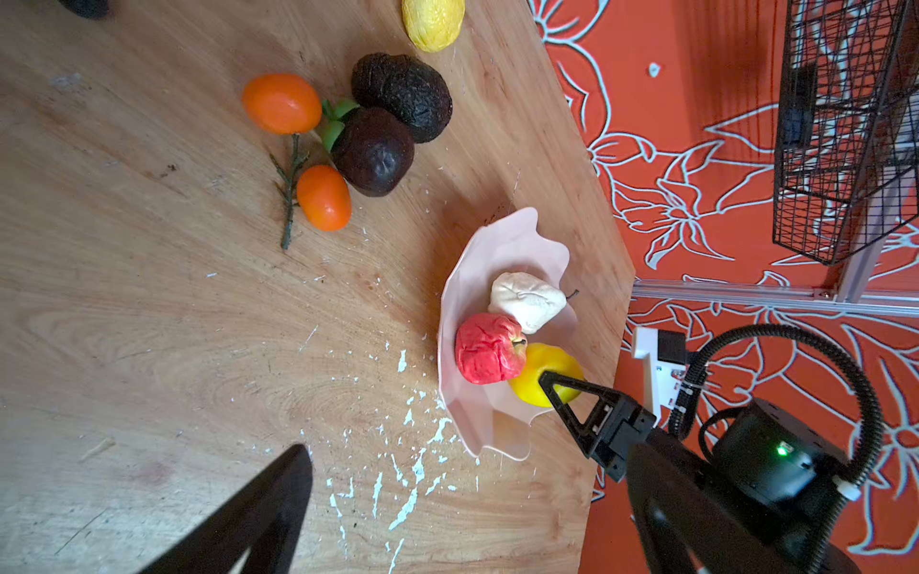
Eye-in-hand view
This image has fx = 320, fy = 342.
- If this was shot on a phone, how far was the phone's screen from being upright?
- 43°
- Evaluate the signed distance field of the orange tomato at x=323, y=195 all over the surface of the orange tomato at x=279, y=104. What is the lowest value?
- 0.8 inches
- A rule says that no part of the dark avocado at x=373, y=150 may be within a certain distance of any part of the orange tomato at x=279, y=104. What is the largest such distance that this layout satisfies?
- 0.6 inches
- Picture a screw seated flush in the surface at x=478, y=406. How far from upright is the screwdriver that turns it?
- 39°
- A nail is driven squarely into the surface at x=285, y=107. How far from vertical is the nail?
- 25°
